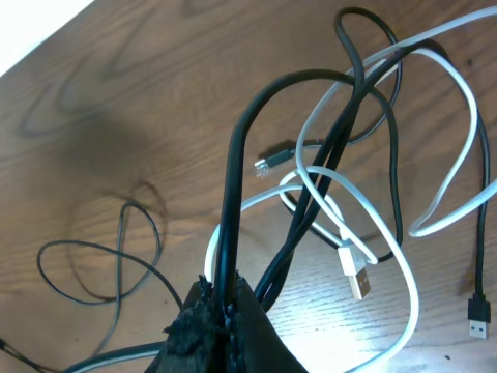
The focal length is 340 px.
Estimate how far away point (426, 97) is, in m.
0.302
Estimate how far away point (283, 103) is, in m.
0.358
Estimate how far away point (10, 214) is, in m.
0.559
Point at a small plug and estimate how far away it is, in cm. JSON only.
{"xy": [478, 305], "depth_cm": 28.4}
